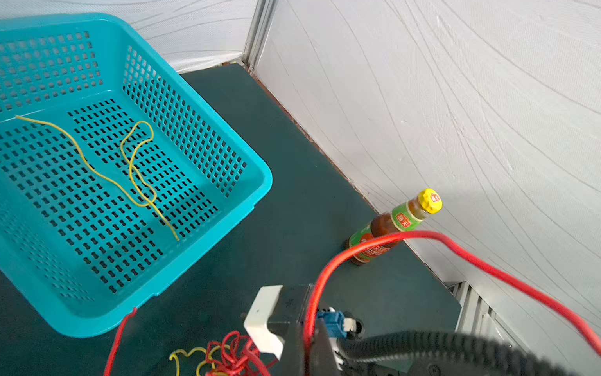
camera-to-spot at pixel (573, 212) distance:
16.4 in.
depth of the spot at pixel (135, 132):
16.8 in.
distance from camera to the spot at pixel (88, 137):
15.4 in.
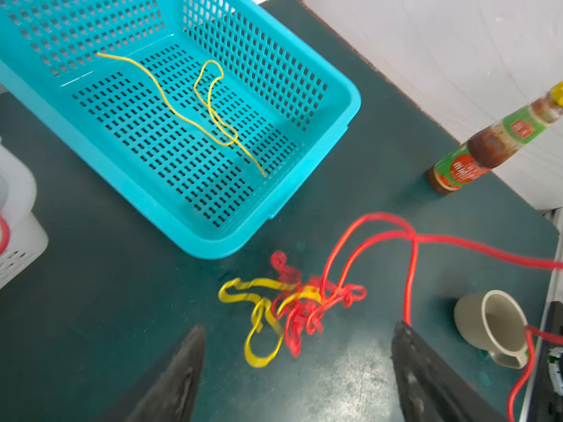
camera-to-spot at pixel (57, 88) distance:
12.2 in.
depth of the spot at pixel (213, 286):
10.8 in.
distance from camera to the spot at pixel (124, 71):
13.6 in.
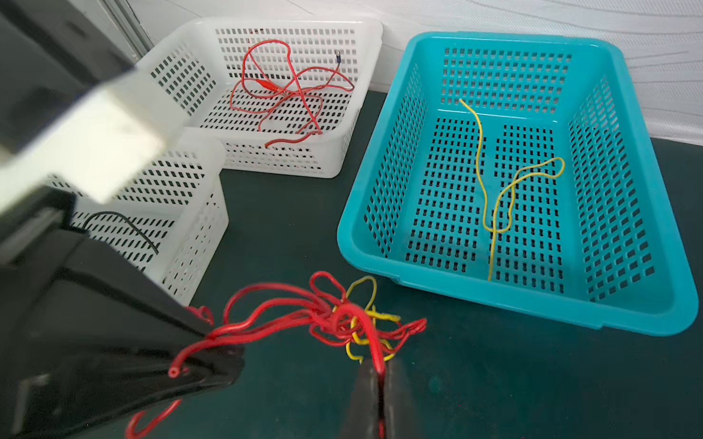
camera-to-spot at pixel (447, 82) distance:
17.8 in.
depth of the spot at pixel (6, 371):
4.3 in.
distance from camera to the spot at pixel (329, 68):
21.1 in.
